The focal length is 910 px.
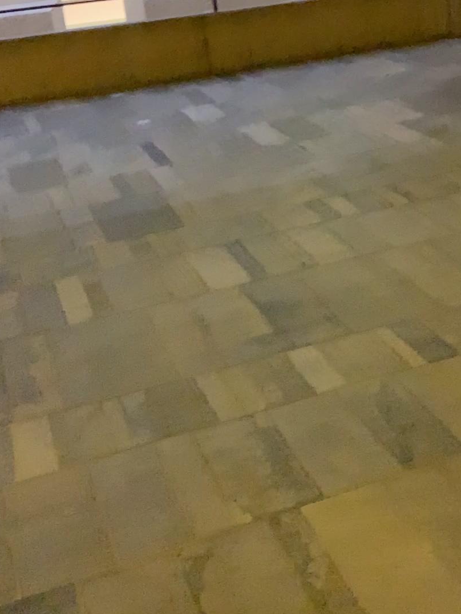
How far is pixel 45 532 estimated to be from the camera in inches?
89.6

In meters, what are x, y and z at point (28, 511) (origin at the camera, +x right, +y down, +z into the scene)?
(-0.50, 0.51, 2.37)

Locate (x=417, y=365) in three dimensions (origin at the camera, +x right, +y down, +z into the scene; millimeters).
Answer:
(576, 181, 2780)

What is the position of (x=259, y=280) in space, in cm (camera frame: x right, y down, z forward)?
(11, -10, 351)

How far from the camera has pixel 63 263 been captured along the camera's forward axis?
154 inches

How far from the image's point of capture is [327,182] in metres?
4.54

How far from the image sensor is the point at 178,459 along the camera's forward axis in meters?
2.49

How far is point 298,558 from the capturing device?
6.79 ft

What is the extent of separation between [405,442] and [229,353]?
77 cm

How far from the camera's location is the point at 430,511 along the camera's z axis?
216cm

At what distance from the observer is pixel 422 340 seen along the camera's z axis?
2.92m

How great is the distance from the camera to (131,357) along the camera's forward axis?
10.0 feet

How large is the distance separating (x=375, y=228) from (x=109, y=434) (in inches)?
67.4

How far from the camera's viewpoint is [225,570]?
81.3 inches
